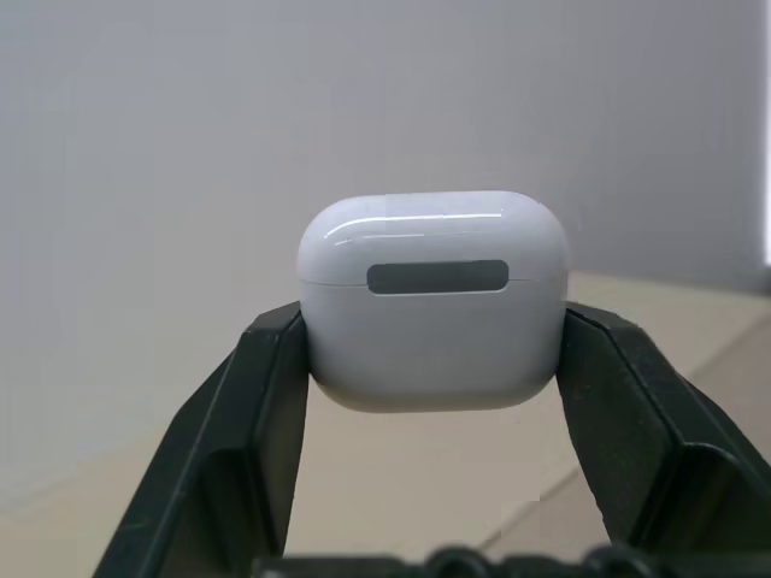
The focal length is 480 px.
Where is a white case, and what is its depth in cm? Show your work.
Position in the image: (431, 301)
Edge pixels: (301, 305), (564, 297)
Size in the image = √((564 - 301)² + (305 - 297)²) = 263 px
Actual size ≈ 4.7 cm
Distance = focal length · actual size / size in the image = 480 · 4.7 / 263 = 8.6 cm
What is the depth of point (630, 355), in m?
0.071
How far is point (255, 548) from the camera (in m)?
0.066
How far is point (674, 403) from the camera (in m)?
0.063
